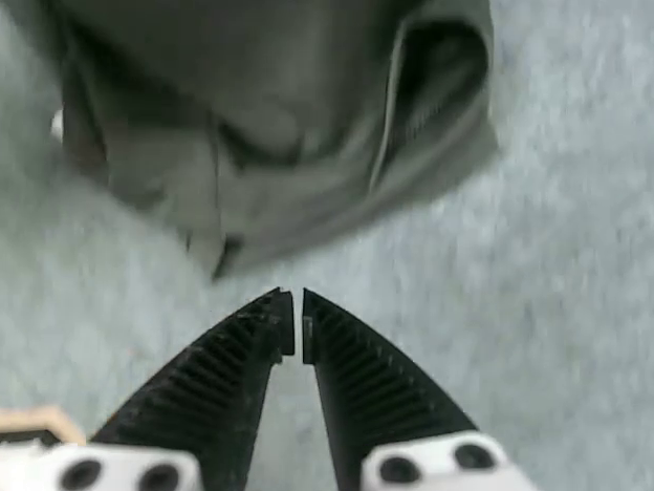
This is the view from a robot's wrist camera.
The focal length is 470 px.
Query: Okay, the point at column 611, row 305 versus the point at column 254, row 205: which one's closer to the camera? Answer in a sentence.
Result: It's the point at column 254, row 205.
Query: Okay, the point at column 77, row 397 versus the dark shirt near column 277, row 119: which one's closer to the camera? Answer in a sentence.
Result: It's the dark shirt near column 277, row 119.
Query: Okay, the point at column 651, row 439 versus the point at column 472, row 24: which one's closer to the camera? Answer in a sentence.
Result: It's the point at column 472, row 24.
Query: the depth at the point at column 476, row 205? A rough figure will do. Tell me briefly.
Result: Roughly 222 mm from the viewpoint.
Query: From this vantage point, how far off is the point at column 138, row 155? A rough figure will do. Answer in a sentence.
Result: It's roughly 199 mm from the lens.
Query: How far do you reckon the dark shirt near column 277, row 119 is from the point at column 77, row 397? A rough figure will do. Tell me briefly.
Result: About 169 mm.
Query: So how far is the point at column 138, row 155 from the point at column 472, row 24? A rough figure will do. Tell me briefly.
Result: Roughly 148 mm.
